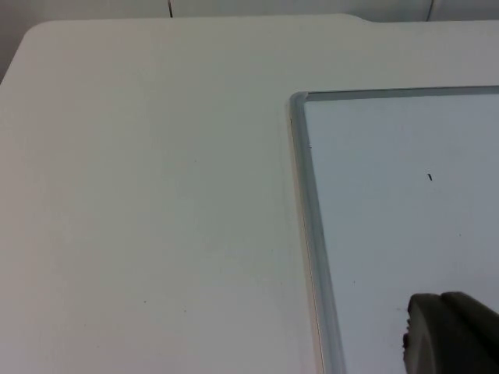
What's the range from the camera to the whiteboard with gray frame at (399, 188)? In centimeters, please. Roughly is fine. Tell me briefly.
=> Somewhere near 50 cm.
